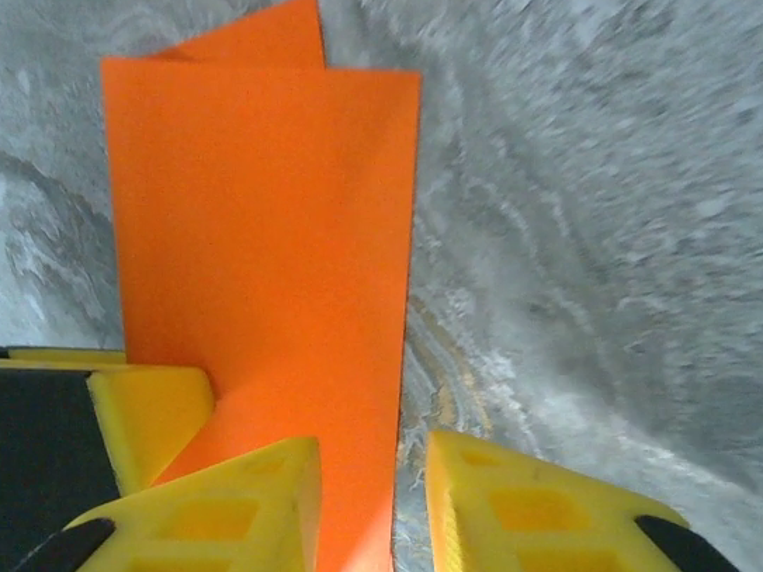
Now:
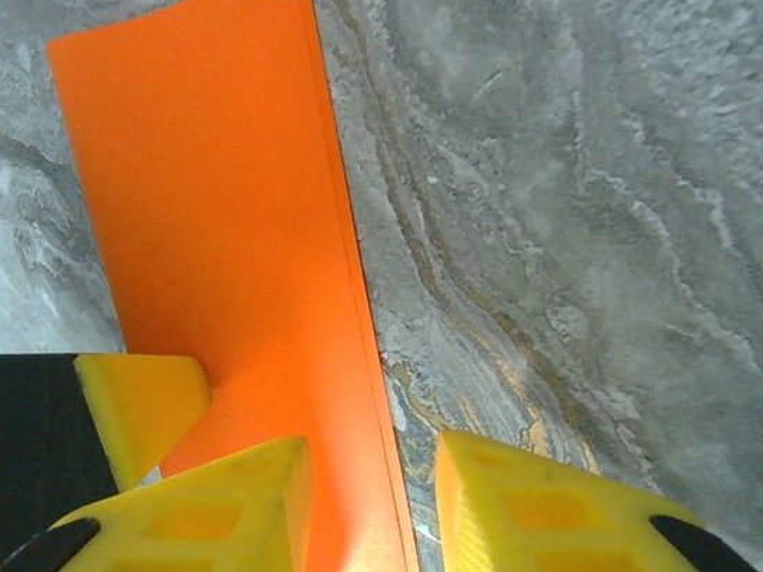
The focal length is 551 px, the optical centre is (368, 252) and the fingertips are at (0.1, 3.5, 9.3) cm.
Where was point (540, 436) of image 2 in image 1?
[446, 398]
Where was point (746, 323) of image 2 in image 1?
[581, 295]
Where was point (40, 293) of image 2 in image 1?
[28, 298]
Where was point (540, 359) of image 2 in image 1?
[443, 333]
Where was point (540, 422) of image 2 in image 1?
[445, 386]
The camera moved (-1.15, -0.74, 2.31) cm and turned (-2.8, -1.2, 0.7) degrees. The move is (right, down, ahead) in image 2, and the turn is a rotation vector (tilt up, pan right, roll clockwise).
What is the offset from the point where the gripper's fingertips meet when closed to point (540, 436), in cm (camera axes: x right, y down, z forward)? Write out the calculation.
Same point in image 1: (446, 398)
Lens distortion: small
Without the rotation = (446, 398) rotated by (2.8, 1.2, -0.7) degrees = (458, 369)
Disparity in x = 458 − 540 = -82 px
Pixels from centre = 458 − 368 = 90 px
Depth = (focal length × move right − pixels from centre × move ahead) / disparity = (551 × (-1.15) − 90 × 2.31) / (-82) = (-633.65 − 207.9) / (-82) = -841.55 / (-82) = 10.3 cm
Right of the camera = (x − centre x) × depth / focal length = (540 − 368) × 10.3 / 551 = 3.2 cm
Down from the camera = (y − centre y) × depth / focal length = (436 − 252) × 10.3 / 551 = 3.4 cm
From the fingertips = (right, down, depth) − fingertips = (3.2, 3.4, 10.3) − (0.1, 3.5, 9.3) = (3.1, -0.1, 1.0) cm
Would closing now pinch that exact spot? maybe
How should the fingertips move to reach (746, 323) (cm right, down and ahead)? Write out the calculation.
Same point in image 1: (581, 295)
Lens distortion: small
Without the rotation = (581, 295) rotated by (2.8, 1.2, -0.7) degrees = (594, 266)
Disparity in x = 594 − 746 = -152 px
Pixels from centre = 594 − 368 = 226 px
Depth = (focal length × move right − pixels from centre × move ahead) / disparity = (551 × (-1.15) − 226 × 2.31) / (-152) = (-633.65 − 522.06) / (-152) = -1155.71 / (-152) = 7.6 cm
Right of the camera = (x − centre x) × depth / focal length = (746 − 368) × 7.6 / 551 = 5.2 cm
Down from the camera = (y − centre y) × depth / focal length = (323 − 252) × 7.6 / 551 = 1.0 cm
From the fingertips = (right, down, depth) − fingertips = (5.2, 1.0, 7.6) − (0.1, 3.5, 9.3) = (5.1, -2.5, -1.7) cm
Would closing now pinch that exact spot? no
